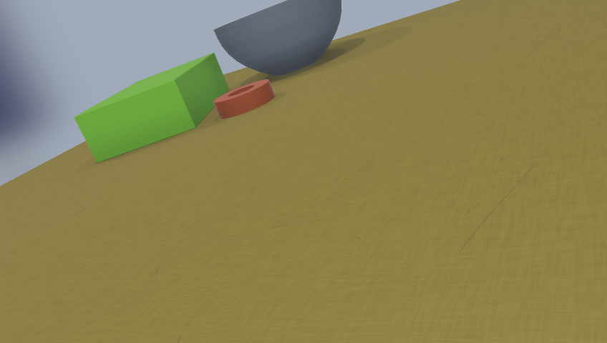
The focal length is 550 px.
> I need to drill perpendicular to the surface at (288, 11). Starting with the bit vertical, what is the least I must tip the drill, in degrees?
87 degrees
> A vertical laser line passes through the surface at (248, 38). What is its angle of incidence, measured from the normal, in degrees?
79 degrees
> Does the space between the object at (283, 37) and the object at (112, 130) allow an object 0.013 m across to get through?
yep
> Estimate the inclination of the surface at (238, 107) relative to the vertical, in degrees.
0 degrees
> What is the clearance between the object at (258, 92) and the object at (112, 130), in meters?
0.026 m
